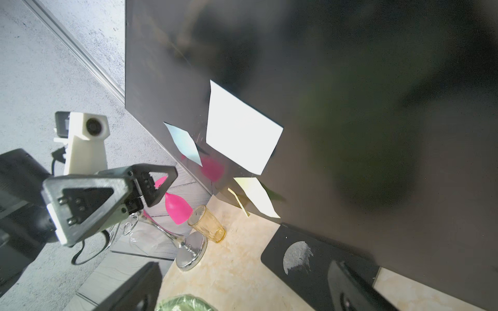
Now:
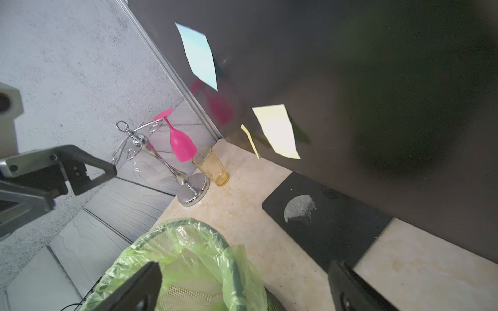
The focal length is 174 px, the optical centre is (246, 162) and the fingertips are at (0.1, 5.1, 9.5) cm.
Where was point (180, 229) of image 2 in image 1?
[175, 309]
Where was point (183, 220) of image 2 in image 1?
[178, 298]
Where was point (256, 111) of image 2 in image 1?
[237, 180]
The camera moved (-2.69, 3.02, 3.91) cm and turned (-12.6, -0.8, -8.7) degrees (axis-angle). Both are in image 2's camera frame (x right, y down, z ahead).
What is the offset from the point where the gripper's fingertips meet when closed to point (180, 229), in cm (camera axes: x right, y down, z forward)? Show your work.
Match in image 1: (175, 309)
Lens distortion: small, but non-square pixels can throw off triangulation
Depth ~ 23.7 cm
Right of the camera ~ -9.0 cm
Down from the camera ~ 8.5 cm
Offset = (right, down, depth) - fingertips = (-9.0, 8.5, 23.7) - (0.1, 5.1, 9.5) = (-9.1, 3.4, 14.2) cm
Is that point where the fingertips would close? no
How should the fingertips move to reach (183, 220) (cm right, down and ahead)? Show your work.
Match in image 1: (178, 298)
Lens distortion: small, but non-square pixels can throw off triangulation
Depth ~ 24.4 cm
Right of the camera ~ -8.8 cm
Down from the camera ~ 7.5 cm
Offset = (right, down, depth) - fingertips = (-8.8, 7.5, 24.4) - (0.1, 5.1, 9.5) = (-8.9, 2.4, 14.9) cm
Is that point where the fingertips would close? no
